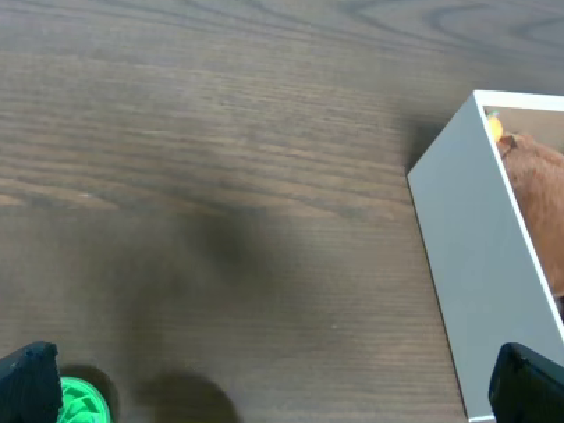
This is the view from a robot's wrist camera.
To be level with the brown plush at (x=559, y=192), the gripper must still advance 7.1 in.
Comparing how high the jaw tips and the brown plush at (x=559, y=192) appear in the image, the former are lower.
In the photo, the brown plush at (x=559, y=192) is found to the right of the gripper.
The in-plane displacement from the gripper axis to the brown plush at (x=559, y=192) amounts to 6.9 in right and 1.6 in down.
